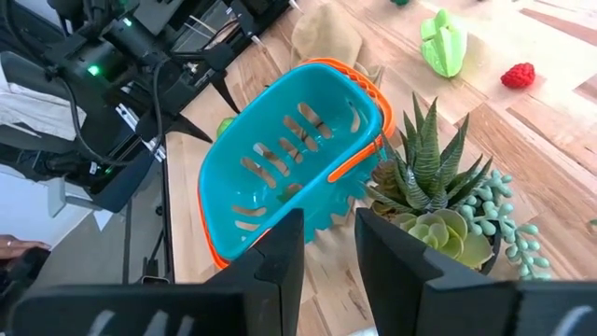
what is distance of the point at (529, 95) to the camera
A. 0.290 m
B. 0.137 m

A

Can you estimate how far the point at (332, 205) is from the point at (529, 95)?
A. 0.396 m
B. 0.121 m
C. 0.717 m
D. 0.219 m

D

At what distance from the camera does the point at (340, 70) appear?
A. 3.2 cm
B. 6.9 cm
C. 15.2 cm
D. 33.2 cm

D

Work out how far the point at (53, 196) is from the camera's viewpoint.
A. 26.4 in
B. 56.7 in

B

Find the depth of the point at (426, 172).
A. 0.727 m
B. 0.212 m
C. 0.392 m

B

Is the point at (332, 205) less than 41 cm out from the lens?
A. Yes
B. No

A

